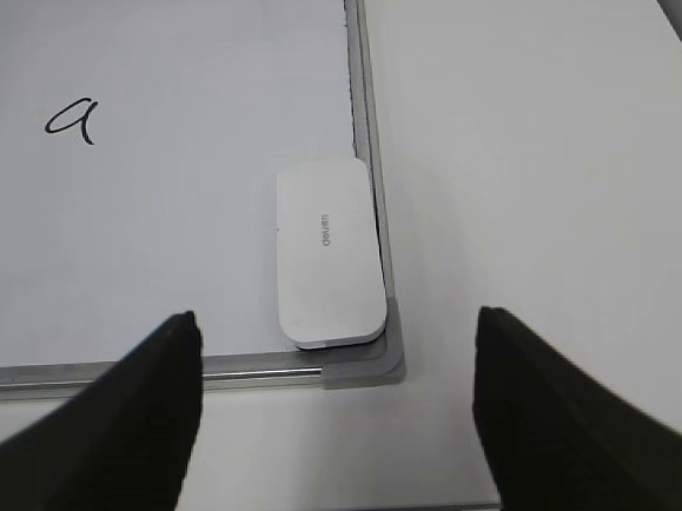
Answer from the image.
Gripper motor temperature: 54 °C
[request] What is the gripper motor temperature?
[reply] The gripper motor temperature is 54 °C.
[request] How far is the point at (641, 409) from where the picture was taken?
[reply] Roughly 32 cm from the viewpoint.
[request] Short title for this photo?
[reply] Eraser resting on a whiteboard
[request] what depth is the point at (541, 117) at
[reply] I'd say 44 cm.
[request] What's the camera's distance to the eraser at (328, 254)?
[reply] 36 cm, roughly.
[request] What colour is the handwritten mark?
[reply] The handwritten mark is black.
[request] Pick the nearer of the point at (350, 230) and the point at (607, 130).
[reply] The point at (350, 230).
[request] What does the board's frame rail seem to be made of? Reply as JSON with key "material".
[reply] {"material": "metal"}
